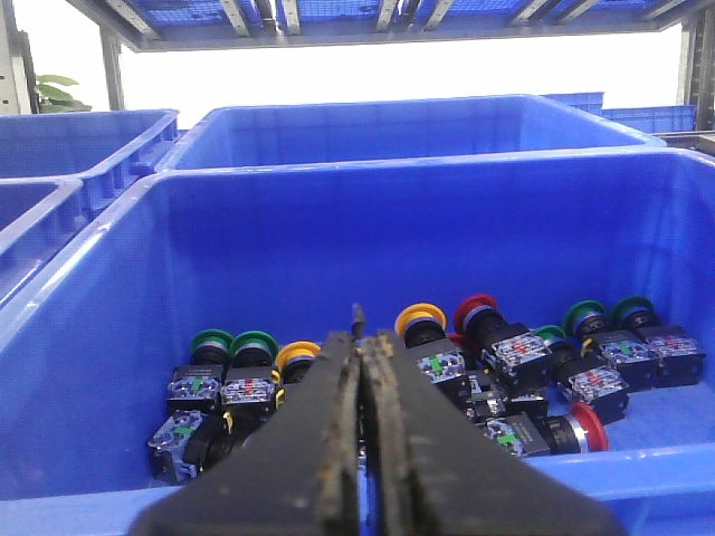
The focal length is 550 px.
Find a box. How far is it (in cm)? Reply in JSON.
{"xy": [475, 125], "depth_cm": 74.1}
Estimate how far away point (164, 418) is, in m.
0.37
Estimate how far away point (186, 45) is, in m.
1.57
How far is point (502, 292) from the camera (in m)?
0.47
